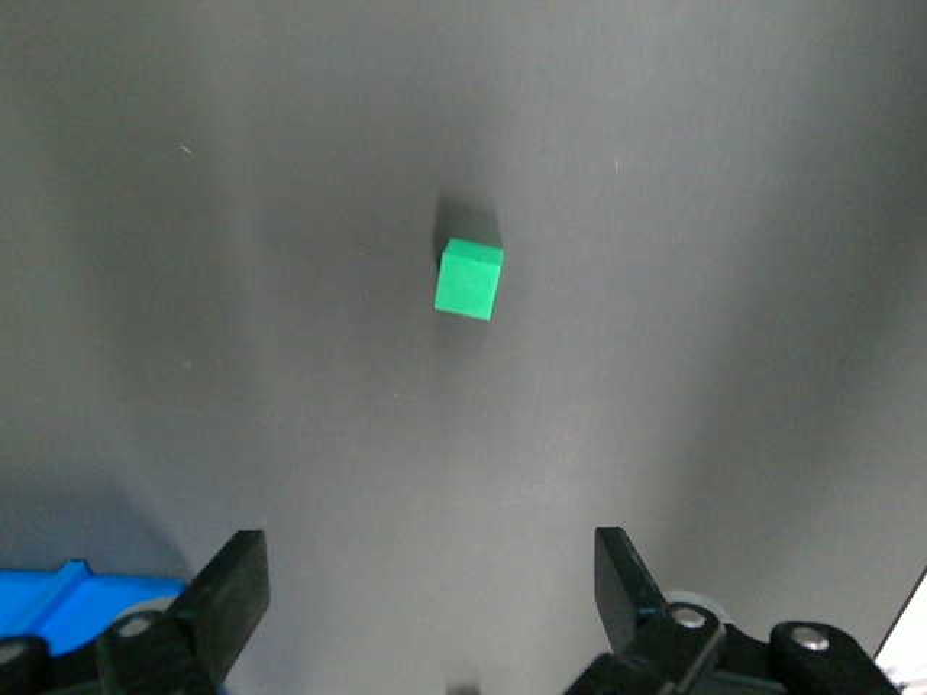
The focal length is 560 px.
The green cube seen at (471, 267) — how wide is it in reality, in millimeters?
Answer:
36
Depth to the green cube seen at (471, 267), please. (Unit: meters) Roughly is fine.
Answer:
0.33
